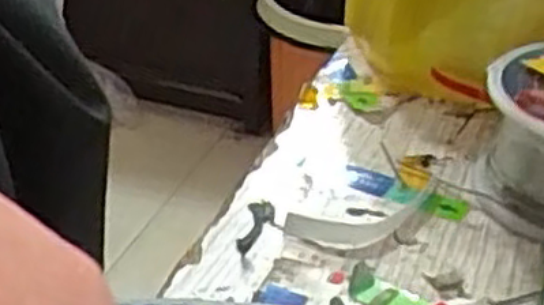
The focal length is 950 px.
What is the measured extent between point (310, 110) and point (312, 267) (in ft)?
0.250

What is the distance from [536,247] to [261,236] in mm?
67

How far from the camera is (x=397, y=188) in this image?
0.256 metres

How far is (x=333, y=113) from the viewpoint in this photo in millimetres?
292

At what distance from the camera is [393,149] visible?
0.273m

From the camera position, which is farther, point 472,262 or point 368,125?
point 368,125

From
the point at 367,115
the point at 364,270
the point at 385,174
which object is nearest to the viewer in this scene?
the point at 364,270

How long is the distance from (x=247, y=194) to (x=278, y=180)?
0.012m

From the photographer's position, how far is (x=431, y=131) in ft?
0.922

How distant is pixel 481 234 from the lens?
24.0 cm

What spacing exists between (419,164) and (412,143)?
0.012m

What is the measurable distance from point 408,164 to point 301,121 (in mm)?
37

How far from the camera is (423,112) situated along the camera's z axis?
29.2 centimetres

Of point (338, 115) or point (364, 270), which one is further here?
point (338, 115)

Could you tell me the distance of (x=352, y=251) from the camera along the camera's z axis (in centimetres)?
23.1

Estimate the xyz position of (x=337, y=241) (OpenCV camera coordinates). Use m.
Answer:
(0.016, 0.022, 0.232)

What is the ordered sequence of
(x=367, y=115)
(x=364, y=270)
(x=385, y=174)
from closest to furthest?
1. (x=364, y=270)
2. (x=385, y=174)
3. (x=367, y=115)

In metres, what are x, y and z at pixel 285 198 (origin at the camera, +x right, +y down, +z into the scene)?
(0.004, 0.012, 0.249)

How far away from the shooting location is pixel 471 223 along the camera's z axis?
0.798 feet

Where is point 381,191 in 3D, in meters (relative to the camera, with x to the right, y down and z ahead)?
(0.029, 0.011, 0.255)

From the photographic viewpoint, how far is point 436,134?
0.281 m

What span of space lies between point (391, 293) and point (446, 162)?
6.2cm
